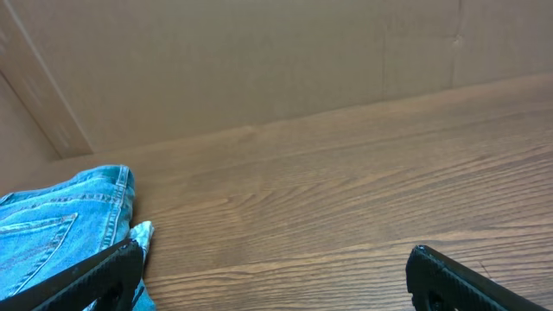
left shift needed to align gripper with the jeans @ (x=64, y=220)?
yes
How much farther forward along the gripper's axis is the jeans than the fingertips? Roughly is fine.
about 170 mm
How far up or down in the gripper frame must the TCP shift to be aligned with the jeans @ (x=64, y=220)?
125 mm down
